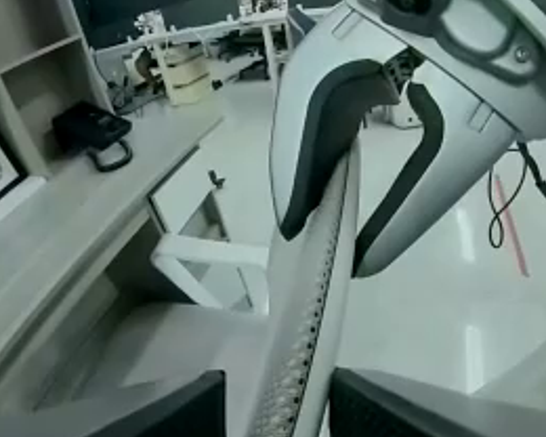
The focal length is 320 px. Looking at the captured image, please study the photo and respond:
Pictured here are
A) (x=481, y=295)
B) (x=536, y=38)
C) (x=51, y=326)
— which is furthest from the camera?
(x=481, y=295)

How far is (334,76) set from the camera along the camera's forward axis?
0.13 metres

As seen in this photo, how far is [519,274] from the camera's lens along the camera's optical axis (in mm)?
1060

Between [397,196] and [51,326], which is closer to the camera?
[397,196]

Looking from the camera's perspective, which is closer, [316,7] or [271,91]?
[316,7]

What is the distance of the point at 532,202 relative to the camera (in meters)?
1.33

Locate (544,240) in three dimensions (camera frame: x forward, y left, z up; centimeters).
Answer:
(114.2, -120.4, -10.5)

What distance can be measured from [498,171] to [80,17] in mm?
2254

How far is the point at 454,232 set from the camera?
1.30m

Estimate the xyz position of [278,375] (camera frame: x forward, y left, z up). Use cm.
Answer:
(10.8, -0.2, -5.6)

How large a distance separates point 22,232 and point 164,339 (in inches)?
15.63

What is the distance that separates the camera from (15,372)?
14.39 inches

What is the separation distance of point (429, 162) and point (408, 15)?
0.06m

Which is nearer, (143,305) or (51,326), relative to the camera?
(51,326)

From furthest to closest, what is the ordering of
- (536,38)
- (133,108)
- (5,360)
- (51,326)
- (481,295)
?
(133,108) > (481,295) > (51,326) > (5,360) > (536,38)

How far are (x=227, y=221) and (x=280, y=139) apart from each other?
4.906 feet

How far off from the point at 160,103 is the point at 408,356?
343.9 centimetres

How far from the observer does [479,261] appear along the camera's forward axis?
3.793ft

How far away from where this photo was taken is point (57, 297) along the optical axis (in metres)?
0.44

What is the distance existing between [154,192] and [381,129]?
6.219 ft

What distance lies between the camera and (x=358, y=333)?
1.05 m

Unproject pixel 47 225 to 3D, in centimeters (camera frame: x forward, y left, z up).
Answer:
(53.0, 42.3, -1.5)

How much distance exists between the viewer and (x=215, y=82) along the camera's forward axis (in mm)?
3630
